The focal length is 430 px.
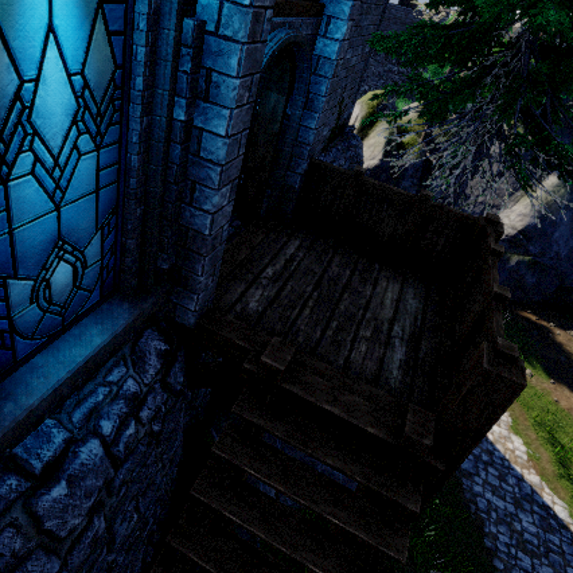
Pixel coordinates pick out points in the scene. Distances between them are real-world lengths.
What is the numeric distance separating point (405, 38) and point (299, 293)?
15.5 feet

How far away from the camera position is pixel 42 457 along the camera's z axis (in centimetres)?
333

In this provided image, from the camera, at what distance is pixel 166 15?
2.56m

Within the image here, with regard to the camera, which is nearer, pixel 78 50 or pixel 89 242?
pixel 78 50

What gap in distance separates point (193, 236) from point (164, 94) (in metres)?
1.44

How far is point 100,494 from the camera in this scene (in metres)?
3.76

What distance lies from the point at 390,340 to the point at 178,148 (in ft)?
11.3

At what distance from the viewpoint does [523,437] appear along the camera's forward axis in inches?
631

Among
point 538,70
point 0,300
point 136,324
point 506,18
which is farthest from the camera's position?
point 538,70

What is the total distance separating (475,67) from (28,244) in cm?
806

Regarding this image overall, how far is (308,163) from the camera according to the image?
21.6 feet

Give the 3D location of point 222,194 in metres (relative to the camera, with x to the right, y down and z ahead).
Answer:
(-0.59, -0.85, 3.80)

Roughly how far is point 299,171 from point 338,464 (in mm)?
4148

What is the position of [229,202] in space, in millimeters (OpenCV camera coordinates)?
(-564, -824, 4045)

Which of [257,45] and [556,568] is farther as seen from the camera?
[556,568]

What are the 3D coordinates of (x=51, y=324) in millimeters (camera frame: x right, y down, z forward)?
(-1757, 274, 3126)

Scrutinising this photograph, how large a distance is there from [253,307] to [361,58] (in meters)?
6.83

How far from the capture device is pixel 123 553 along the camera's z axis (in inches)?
184

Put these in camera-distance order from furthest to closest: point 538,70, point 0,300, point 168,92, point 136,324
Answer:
point 538,70
point 136,324
point 168,92
point 0,300

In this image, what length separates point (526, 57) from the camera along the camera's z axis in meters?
7.32

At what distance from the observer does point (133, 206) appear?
3.30 meters

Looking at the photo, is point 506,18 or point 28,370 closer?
point 28,370

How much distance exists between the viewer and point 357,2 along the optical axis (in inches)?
206
